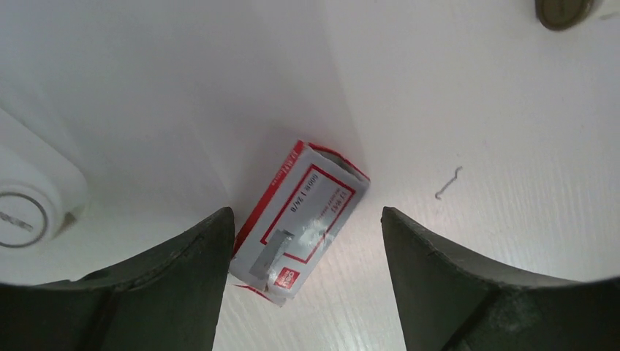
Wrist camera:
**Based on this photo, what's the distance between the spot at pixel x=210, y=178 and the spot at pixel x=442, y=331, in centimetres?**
~11.1cm

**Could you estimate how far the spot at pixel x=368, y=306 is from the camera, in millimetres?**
180mm, roughly.

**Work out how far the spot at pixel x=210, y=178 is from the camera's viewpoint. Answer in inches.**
Maybe 5.8in.

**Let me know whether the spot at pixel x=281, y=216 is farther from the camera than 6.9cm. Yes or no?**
Yes

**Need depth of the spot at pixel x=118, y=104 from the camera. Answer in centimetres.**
Somewhere near 13.2cm.

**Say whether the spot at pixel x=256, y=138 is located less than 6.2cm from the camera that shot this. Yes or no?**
No

